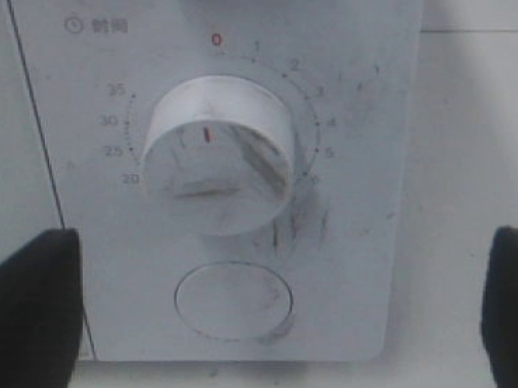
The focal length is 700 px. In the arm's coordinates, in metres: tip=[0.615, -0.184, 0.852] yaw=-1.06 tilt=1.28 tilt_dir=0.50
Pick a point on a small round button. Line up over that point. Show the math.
Small round button: pixel (226, 300)
Spot straight below the gripper: below the image
Error right in the image ≈ -0.014 m
Error up in the image ≈ 0.055 m
Image right, in the arm's axes = (cos(yaw), sin(yaw)) = (cos(-1.06), sin(-1.06)) = (0.489, -0.872)
Image up, in the arm's axes = (-sin(yaw), cos(yaw)) = (0.872, 0.489)
Move = error right * image right + error up * image up = -0.014 * (0.489, -0.872) + 0.055 * (0.872, 0.489) = (0.041, 0.039) m
New position = tip + move = (0.615, -0.184) + (0.041, 0.039) = (0.656, -0.145) m
Distance to move = sqrt(0.041^2 + 0.039^2) = 0.057 m
Lined up before moving (within 0.02 m)? 0.057 >= 0.02, so no
